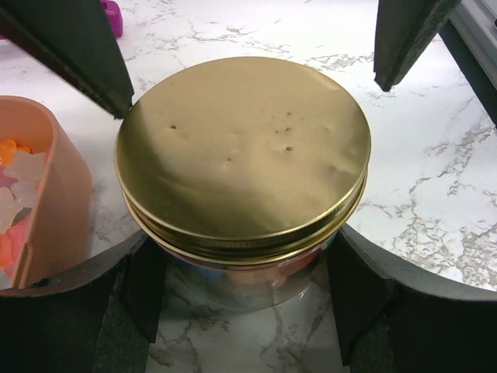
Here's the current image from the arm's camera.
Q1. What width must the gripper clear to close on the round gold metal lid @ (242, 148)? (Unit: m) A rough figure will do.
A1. 0.08m

